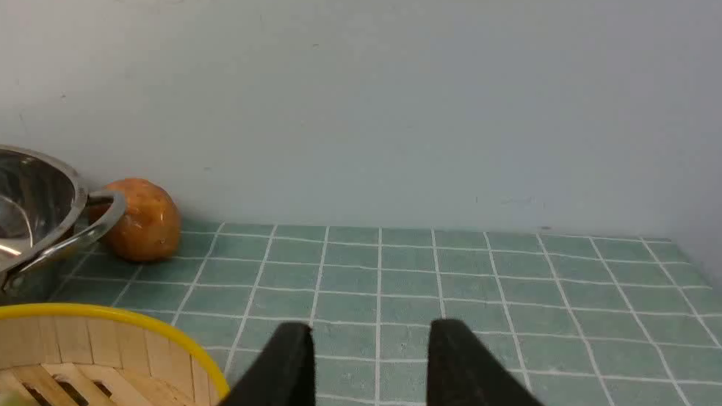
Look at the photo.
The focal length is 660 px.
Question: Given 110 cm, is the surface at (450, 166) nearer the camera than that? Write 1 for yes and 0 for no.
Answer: 1

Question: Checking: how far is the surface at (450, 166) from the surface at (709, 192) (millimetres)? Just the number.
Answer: 226

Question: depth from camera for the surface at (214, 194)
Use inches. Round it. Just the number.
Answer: 24

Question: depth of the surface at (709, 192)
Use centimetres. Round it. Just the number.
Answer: 59

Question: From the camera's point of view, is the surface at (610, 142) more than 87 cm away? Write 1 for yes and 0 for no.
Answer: 0

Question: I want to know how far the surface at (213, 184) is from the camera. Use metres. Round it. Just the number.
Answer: 0.59

